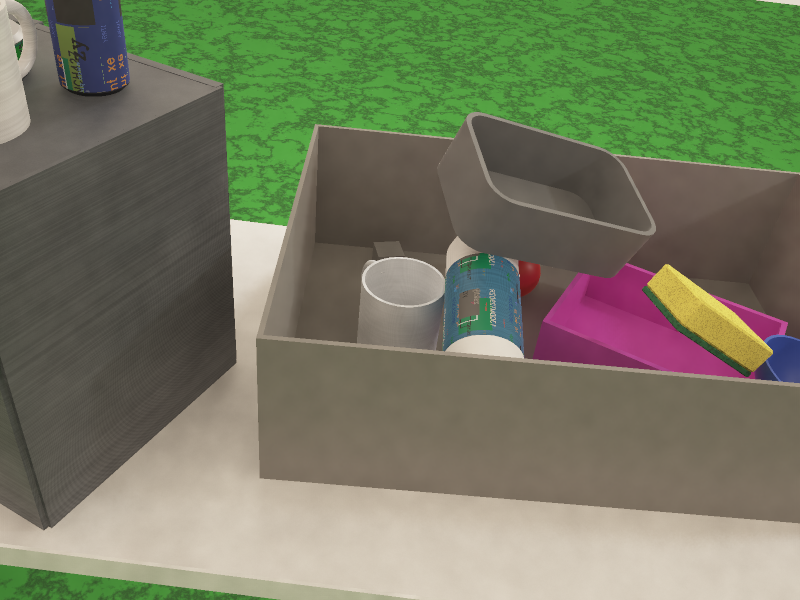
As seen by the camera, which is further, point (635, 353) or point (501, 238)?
point (635, 353)

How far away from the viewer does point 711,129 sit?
3.126 meters

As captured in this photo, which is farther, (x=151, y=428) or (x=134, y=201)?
(x=151, y=428)

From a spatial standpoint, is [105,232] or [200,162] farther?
[200,162]

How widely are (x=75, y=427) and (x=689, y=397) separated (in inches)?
19.80

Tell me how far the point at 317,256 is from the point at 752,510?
0.576 metres

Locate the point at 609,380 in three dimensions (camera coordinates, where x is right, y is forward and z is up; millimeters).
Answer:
(170, 615, -65)

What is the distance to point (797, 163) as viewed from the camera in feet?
9.645

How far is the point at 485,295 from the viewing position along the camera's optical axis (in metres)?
0.714

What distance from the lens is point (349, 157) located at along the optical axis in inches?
36.89

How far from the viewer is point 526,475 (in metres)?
0.689

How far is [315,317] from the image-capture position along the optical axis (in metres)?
0.890

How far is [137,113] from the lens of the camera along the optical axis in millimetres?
578

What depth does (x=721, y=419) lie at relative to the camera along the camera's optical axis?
639mm

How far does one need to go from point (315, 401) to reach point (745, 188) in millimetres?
630

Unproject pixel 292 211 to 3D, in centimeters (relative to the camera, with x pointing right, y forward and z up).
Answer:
(-10.7, 75.4, 8.8)

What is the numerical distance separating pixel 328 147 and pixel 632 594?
594 millimetres

